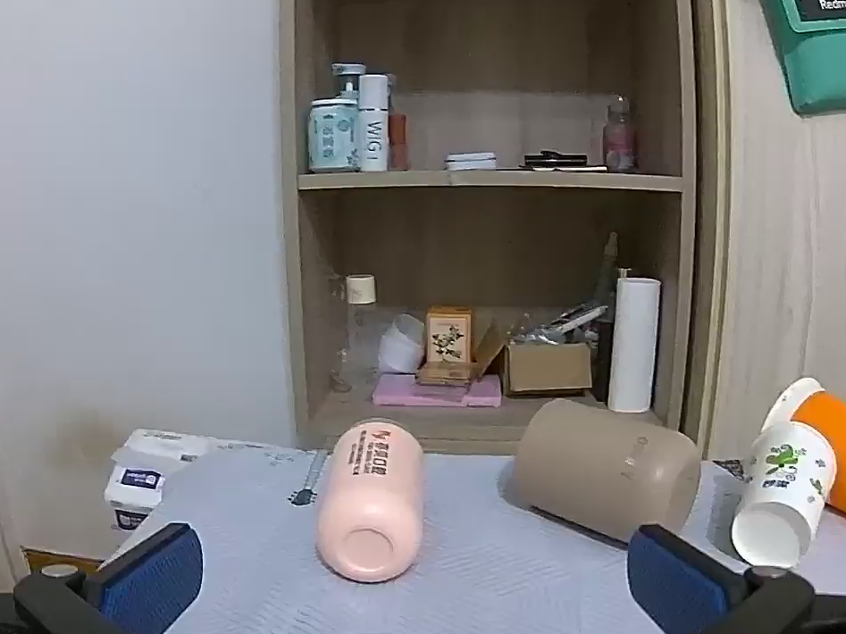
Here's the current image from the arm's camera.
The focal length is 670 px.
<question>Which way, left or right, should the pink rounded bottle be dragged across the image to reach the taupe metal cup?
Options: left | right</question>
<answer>right</answer>
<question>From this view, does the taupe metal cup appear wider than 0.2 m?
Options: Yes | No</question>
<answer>No</answer>
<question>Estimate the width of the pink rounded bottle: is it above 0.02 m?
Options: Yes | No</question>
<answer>Yes</answer>
